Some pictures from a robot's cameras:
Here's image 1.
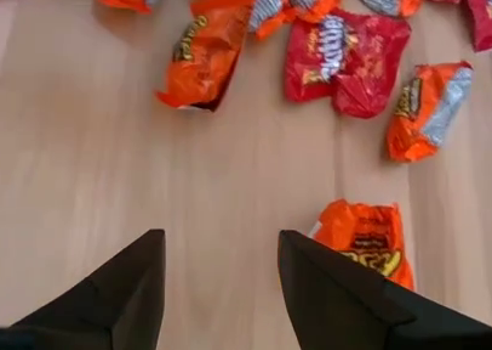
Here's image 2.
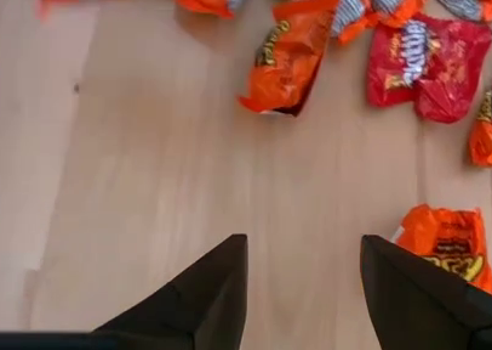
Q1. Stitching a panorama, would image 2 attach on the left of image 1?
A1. Yes.

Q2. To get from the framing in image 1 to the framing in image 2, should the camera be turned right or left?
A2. Left.

